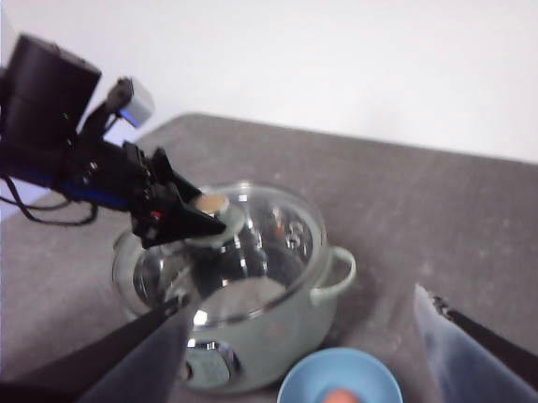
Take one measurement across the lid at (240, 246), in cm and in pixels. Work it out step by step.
True size ≈ 22.9 cm
Opposite edges: (127, 309), (312, 206)
Size in the image = √((312 − 127)² + (309 − 206)²) = 212 px
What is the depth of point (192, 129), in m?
1.046
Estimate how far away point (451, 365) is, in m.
0.109
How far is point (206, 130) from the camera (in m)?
1.034
